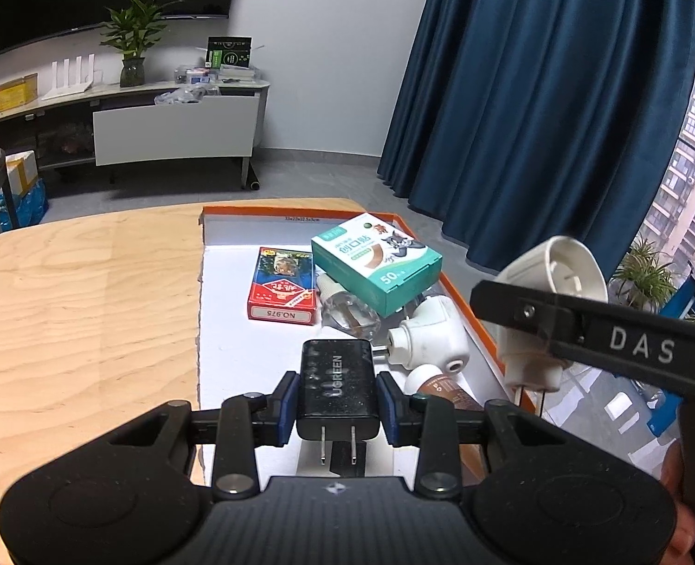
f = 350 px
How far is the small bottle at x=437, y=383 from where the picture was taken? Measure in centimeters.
Approx. 23.7 cm.

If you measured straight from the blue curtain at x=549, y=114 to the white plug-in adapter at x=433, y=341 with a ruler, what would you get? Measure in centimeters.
Approx. 101.8 cm.

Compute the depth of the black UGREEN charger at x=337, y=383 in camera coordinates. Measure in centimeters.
Approx. 13.6 cm.

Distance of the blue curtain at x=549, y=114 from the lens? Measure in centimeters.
Approx. 86.8 cm.

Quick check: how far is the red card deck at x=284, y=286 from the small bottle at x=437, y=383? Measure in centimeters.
Approx. 15.6 cm.

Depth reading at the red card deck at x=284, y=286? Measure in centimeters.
Approx. 30.7 cm.

